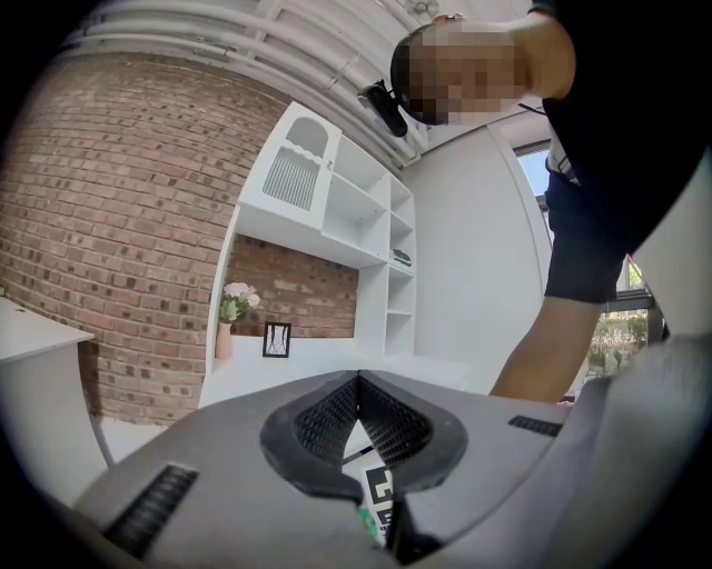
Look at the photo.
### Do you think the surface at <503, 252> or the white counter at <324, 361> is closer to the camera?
white counter at <324, 361>

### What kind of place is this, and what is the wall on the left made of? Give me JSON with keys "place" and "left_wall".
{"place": "indoor room with white furniture", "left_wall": "brick"}

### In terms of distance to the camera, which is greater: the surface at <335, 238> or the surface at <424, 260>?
surface at <424, 260>

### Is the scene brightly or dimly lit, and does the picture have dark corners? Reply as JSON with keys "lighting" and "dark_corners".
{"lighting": "bright", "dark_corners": true}

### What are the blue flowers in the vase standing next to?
The flowers are pale pink and white rather than blue, and they stand near a small black frame.

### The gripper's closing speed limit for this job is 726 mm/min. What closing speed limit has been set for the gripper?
726 mm/min

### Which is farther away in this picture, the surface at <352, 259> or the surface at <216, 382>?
surface at <352, 259>

